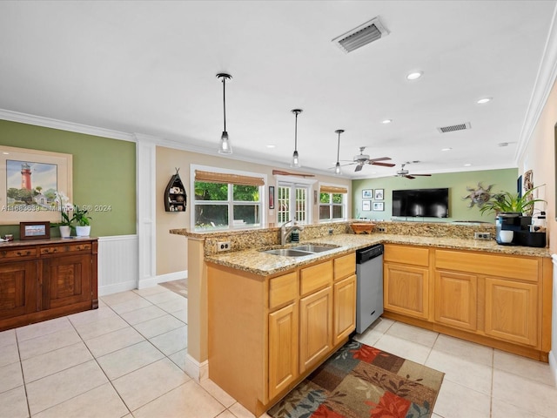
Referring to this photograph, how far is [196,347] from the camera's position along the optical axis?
6.51ft

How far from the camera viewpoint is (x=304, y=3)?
4.83 ft

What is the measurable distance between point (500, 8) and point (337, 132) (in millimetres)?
2536

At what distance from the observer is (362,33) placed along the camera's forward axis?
5.65ft

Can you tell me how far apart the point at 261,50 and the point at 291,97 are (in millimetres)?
840

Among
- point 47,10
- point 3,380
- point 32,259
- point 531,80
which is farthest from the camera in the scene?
point 32,259

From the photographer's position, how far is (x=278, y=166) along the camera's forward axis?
6.54 m

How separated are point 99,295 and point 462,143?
6322 mm

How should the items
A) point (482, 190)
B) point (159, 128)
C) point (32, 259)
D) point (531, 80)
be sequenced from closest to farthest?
1. point (531, 80)
2. point (32, 259)
3. point (159, 128)
4. point (482, 190)

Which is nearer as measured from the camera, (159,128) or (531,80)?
(531,80)

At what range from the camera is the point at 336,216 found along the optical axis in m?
9.29

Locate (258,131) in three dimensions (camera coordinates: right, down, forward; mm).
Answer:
(-288, -1146, 3914)

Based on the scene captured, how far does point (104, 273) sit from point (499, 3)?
4.89m

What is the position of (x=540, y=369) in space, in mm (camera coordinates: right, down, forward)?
(2043, 1255, 2078)

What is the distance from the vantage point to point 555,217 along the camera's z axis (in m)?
2.04

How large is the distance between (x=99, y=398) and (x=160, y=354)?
1.80 feet

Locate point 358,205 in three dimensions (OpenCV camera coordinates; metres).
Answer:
(2.96, -0.11, 9.90)

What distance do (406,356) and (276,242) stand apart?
1.48m

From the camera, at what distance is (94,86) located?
2463 millimetres

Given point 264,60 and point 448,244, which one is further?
point 448,244

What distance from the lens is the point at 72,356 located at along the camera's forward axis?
2.29m

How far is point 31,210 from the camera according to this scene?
128 inches

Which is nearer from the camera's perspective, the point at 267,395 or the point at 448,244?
the point at 267,395
